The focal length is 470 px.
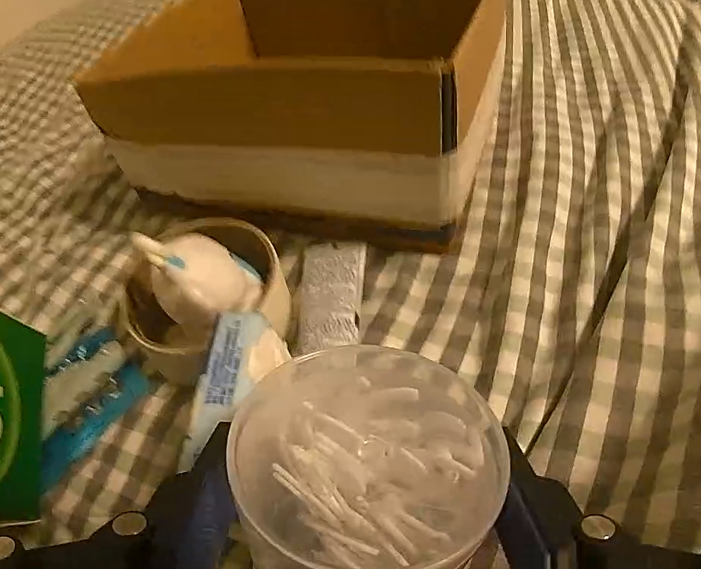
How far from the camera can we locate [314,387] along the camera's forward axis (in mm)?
107

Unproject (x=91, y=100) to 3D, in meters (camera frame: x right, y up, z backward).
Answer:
(-0.153, 0.111, -0.234)

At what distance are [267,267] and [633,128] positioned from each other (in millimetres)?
270

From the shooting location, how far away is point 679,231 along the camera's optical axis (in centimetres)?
21.0

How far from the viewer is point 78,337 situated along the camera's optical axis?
0.235 metres

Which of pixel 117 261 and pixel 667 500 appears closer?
pixel 667 500

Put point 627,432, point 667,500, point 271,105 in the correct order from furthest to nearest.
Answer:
point 271,105 > point 627,432 > point 667,500

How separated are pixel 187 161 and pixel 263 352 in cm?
16.2

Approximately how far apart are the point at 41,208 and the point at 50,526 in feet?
0.881

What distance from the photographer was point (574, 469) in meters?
0.153

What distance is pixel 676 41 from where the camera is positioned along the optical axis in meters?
0.358

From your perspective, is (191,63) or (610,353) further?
(191,63)

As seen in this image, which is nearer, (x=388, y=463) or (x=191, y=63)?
(x=388, y=463)

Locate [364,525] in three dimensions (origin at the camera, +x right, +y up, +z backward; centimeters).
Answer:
(0.3, -4.8, -8.4)

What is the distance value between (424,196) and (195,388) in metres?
0.141

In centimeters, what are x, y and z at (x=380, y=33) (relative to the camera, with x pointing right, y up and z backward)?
(2.2, 19.5, -32.8)

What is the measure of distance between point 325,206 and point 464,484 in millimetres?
184

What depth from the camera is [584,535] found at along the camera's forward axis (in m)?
0.068

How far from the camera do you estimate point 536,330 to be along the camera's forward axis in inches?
7.93

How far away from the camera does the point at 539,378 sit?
0.189m

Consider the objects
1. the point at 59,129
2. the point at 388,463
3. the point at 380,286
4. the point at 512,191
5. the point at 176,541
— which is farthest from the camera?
the point at 59,129

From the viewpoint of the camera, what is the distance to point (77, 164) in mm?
361

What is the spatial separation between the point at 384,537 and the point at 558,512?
0.114 ft
